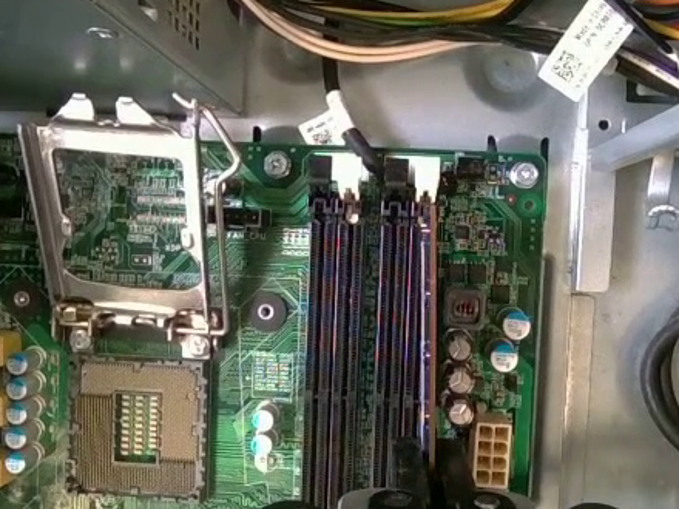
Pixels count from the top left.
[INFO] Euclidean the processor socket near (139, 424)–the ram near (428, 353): 9.2 cm
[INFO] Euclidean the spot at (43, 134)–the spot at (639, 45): 16.1 cm
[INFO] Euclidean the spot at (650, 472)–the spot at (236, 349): 13.8 cm
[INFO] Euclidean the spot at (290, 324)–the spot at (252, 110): 6.8 cm
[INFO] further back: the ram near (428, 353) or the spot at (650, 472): The spot at (650, 472)
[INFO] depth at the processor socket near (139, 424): 18.8 cm
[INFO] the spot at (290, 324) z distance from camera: 18.3 cm
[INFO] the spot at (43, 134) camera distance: 16.5 cm
